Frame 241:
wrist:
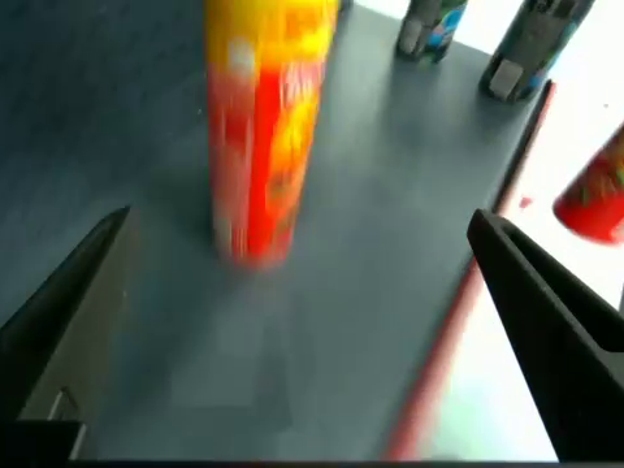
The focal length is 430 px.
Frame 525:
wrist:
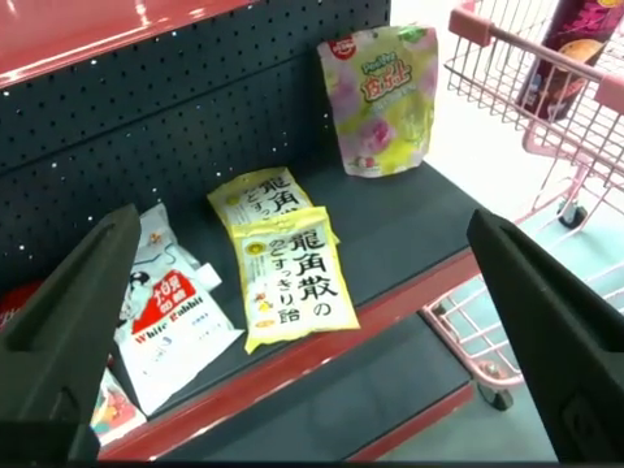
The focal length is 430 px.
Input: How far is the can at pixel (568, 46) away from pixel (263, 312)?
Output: approx. 46.6 centimetres
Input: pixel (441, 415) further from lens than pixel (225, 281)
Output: yes
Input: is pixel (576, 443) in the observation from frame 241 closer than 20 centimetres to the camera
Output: yes
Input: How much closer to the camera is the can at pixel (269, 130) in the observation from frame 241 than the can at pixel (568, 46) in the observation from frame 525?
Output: 27.6 centimetres
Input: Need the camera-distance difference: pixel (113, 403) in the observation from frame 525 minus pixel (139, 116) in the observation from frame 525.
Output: approx. -8.9 centimetres
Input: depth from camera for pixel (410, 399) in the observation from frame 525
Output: approx. 82.9 centimetres
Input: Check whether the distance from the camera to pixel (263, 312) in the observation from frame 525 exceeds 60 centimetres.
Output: no
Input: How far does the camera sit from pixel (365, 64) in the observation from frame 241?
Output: approx. 54.6 centimetres
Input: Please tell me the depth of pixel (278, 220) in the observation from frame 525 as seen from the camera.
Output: approx. 59.4 centimetres
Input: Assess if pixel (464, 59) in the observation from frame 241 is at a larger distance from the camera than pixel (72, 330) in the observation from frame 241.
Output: yes
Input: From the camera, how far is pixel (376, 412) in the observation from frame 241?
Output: approx. 27.6 centimetres
